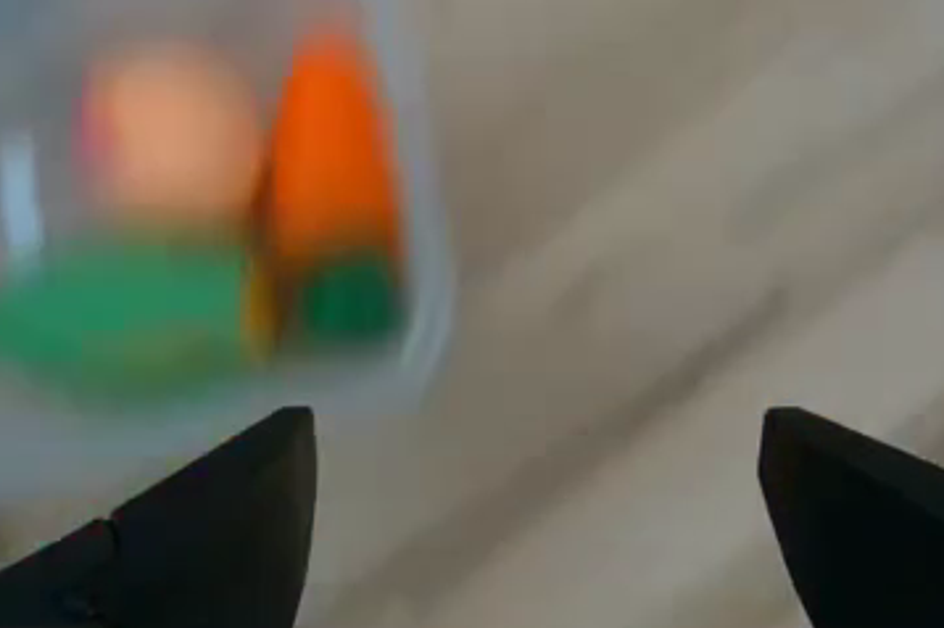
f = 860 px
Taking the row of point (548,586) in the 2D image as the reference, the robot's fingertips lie above it.
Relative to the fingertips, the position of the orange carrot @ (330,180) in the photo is higher.
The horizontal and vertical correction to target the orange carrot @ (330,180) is 48 millimeters to the left and 7 millimeters up.
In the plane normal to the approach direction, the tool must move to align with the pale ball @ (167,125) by 91 millimeters to the left and 23 millimeters up.
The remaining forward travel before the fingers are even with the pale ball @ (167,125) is 135 millimeters.
